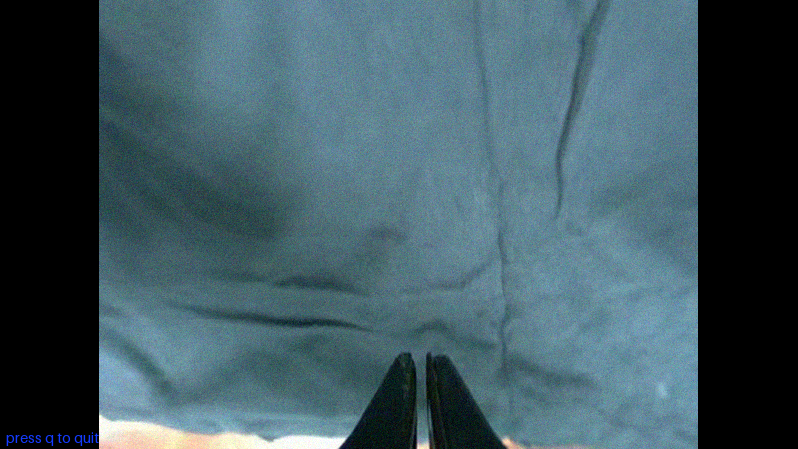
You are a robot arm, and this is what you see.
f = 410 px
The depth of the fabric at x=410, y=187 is 17.8 centimetres.
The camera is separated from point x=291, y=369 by 27.6 centimetres.
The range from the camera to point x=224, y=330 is 26.6 centimetres.
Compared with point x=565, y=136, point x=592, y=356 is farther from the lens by 6.3 centimetres.
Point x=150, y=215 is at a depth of 22.0 centimetres.
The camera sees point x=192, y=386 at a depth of 31.5 centimetres.
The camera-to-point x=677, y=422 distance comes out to 23.0 centimetres.
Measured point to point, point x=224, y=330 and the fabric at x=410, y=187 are 16.8 centimetres apart.
